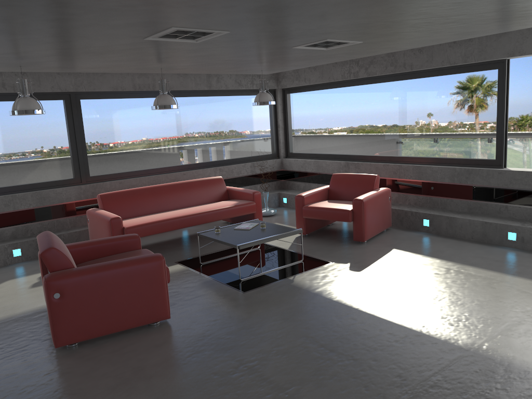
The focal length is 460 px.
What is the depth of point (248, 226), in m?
6.290
